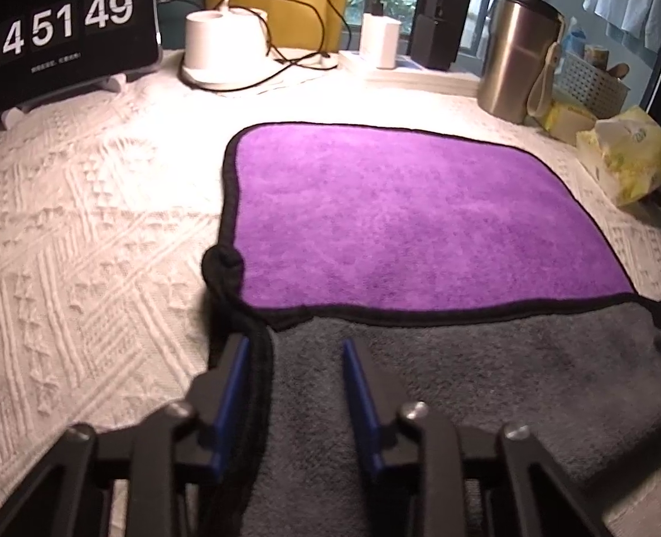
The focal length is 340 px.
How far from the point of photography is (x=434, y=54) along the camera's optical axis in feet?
1.14

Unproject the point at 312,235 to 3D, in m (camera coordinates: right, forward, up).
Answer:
(-0.009, 0.174, 0.017)

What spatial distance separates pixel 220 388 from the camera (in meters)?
0.09

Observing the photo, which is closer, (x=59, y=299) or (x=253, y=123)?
(x=59, y=299)

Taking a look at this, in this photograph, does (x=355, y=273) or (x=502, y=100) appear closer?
(x=355, y=273)

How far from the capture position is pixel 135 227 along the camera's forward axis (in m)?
0.16

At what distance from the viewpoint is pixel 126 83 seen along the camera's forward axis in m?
0.29

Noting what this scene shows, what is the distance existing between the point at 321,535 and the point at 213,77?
363 mm

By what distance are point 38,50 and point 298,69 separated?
12.34 inches

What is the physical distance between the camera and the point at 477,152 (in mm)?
272

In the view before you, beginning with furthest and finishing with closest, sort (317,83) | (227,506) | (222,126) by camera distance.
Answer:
(317,83), (222,126), (227,506)

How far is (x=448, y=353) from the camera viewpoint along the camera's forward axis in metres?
0.14

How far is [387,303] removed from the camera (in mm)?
153

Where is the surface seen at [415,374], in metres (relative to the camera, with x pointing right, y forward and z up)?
(0.034, 0.127, -0.041)

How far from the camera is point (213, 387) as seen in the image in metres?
0.09

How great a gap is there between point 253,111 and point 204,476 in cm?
27.3

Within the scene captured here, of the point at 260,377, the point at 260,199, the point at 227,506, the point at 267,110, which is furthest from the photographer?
the point at 267,110

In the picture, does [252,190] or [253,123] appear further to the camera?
[253,123]

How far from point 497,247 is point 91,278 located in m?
0.23

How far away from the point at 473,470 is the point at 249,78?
35.1 cm

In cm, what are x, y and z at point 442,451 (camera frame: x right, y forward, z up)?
(2.6, 6.5, -4.0)

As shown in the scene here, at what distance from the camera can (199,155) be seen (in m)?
0.21

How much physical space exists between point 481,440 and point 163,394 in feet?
0.36
